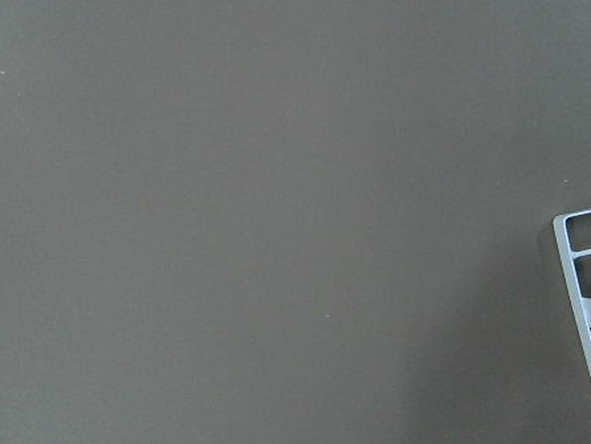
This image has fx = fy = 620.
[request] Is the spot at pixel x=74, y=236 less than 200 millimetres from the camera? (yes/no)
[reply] no
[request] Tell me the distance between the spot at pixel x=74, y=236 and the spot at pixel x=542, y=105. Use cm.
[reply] roughly 33.0 centimetres
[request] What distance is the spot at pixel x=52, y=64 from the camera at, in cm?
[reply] roughly 40.7 centimetres
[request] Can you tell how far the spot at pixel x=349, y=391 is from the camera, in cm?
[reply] roughly 41.6 centimetres
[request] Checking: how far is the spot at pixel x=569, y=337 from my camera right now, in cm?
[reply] roughly 42.7 centimetres
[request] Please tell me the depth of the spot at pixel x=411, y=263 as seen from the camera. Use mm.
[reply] roughly 421 millimetres
